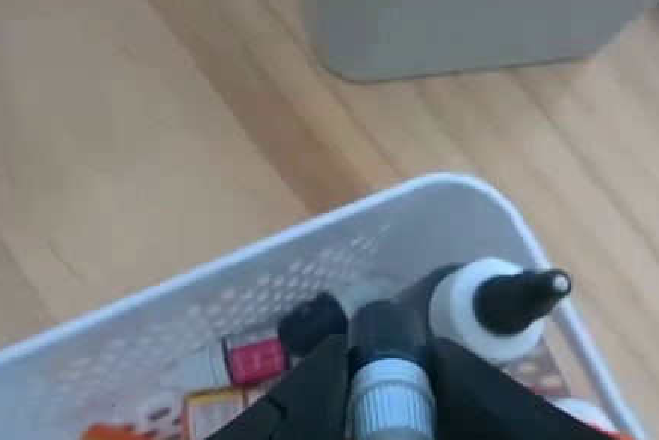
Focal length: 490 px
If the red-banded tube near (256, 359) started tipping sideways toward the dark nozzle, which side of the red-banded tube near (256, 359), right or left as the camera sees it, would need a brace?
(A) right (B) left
A
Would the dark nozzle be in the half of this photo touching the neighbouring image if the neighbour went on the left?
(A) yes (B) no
B
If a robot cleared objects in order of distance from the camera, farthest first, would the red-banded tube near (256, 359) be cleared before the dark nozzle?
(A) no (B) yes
B
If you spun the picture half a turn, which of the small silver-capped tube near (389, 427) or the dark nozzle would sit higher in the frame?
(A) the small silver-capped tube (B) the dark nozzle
A
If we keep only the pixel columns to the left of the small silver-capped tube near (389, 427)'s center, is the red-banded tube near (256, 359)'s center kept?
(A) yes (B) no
A
